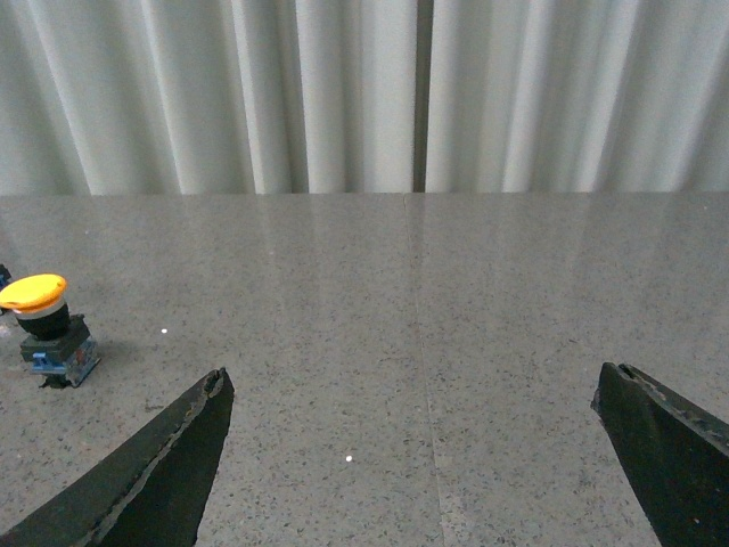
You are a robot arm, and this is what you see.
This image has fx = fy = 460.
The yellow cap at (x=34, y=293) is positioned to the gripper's left.
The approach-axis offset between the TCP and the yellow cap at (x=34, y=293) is 6.9 in.
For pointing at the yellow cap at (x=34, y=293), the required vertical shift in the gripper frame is down.
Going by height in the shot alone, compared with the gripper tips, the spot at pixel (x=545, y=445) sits lower.
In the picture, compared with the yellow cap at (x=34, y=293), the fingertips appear lower.
